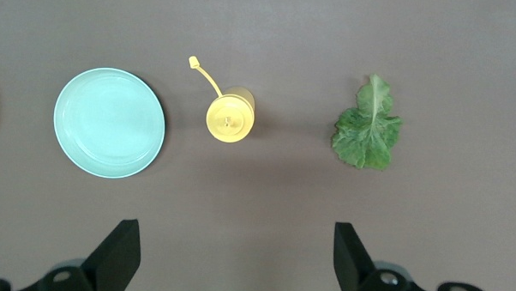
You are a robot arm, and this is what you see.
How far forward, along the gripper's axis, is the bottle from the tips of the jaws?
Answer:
That'd be 274 mm.
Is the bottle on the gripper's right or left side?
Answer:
The answer is left.
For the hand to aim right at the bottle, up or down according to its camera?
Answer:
It has to go up to point at the bottle.
